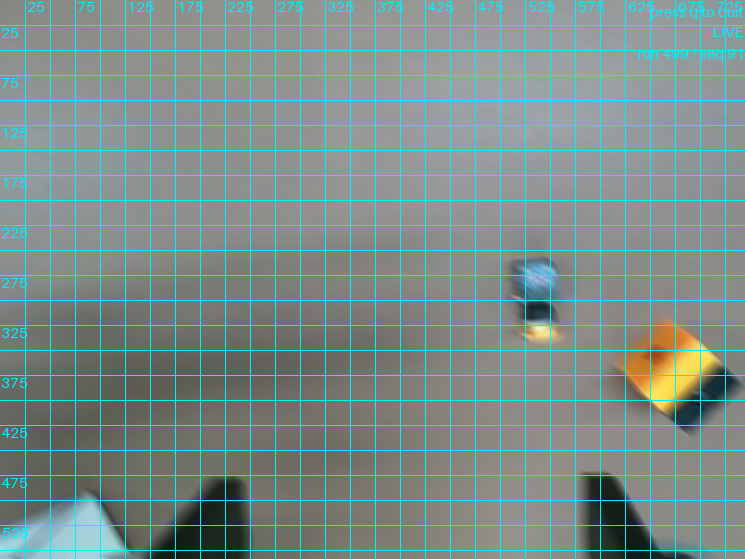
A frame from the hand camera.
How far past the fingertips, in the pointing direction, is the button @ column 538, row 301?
~15.7 in
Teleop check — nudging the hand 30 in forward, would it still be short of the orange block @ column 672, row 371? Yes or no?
no
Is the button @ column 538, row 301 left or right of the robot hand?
right
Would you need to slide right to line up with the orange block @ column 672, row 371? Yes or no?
yes
